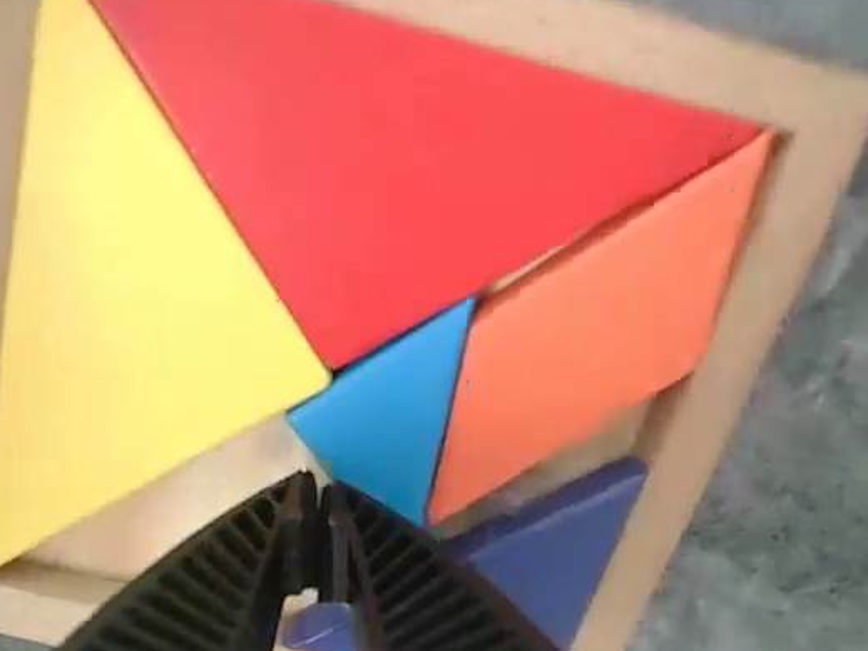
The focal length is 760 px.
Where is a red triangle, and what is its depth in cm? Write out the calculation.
Location: (377, 164)
Opposite edges: (327, 363), (425, 27)
Apparent size = √((425 - 327)² + (363 - 27)²) = 350 px
Physical size ≈ 5.1 cm
Depth = focal length × physical size / apparent size = 760 × 5.1 / 350 = 11.1 cm
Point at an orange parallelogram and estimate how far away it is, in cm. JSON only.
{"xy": [594, 337], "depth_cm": 11.8}
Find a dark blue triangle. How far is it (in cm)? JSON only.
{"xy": [544, 556], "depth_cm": 13.2}
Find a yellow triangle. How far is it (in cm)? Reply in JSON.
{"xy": [126, 313], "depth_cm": 11.8}
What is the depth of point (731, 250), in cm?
11.4
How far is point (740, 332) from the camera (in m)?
0.119
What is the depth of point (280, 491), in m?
0.122
